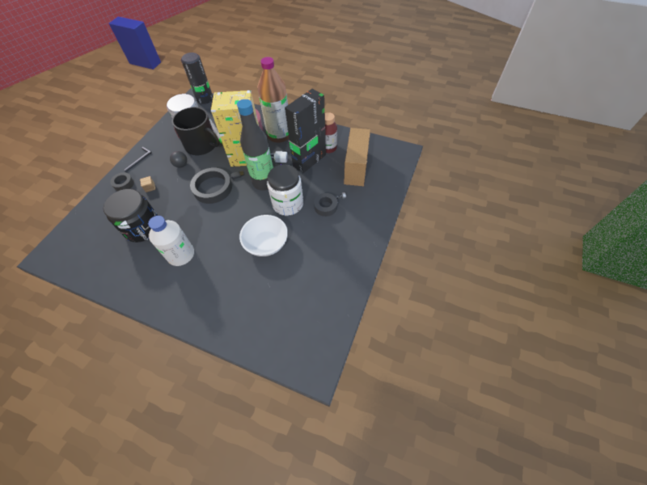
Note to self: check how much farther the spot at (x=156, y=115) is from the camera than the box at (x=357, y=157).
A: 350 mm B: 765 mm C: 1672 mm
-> C: 1672 mm
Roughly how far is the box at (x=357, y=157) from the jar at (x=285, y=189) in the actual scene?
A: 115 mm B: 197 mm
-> B: 197 mm
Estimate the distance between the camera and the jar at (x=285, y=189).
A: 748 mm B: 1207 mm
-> A: 748 mm
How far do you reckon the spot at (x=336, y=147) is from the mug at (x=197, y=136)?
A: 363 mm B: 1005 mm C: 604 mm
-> A: 363 mm
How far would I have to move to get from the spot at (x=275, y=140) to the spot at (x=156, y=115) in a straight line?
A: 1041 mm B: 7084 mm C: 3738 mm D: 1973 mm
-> D: 1973 mm
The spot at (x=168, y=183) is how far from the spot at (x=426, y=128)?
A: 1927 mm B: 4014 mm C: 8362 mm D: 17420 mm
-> A: 1927 mm
